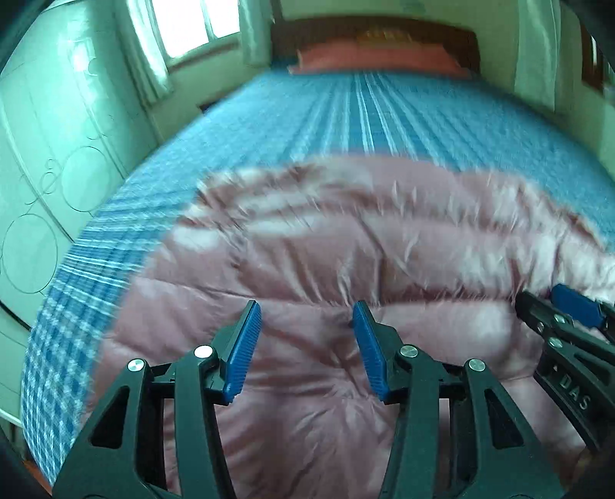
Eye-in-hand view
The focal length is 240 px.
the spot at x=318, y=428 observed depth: 8.8 centimeters
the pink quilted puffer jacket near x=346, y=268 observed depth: 13.7 centimeters
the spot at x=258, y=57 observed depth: 115.8 centimeters
